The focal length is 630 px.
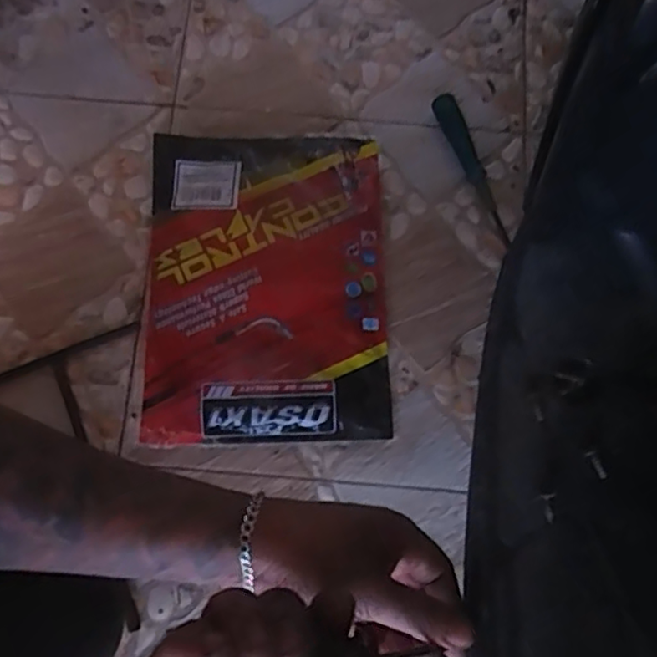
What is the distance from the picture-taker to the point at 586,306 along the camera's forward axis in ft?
1.276

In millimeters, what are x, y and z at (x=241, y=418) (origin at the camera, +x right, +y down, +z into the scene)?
(-85, 88, 614)

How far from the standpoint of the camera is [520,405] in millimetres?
381

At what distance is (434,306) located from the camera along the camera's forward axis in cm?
65.5

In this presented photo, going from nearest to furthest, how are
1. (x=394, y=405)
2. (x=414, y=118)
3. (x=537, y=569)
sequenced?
1. (x=537, y=569)
2. (x=394, y=405)
3. (x=414, y=118)

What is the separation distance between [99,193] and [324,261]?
254 mm

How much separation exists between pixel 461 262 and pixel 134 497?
0.458 m

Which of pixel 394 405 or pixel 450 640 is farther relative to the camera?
pixel 394 405

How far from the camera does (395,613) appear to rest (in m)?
0.315

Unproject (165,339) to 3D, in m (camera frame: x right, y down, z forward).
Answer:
(-0.164, 0.011, 0.633)

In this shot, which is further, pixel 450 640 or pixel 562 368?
pixel 562 368

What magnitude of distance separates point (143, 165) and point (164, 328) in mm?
184

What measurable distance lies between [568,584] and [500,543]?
4.0 cm

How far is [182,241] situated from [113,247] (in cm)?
7.6

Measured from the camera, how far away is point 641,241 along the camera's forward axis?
1.230 feet

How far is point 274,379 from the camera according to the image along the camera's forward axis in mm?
620

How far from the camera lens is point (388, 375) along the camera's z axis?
0.633 metres

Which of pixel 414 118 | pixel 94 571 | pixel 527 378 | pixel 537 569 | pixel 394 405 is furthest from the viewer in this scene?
pixel 414 118

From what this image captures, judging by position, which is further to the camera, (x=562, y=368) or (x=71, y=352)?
(x=71, y=352)

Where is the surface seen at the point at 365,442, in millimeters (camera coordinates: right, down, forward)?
(36, 112, 618)

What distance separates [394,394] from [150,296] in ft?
0.878

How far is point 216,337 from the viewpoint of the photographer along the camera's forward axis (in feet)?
2.070

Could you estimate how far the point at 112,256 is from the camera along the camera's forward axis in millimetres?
660
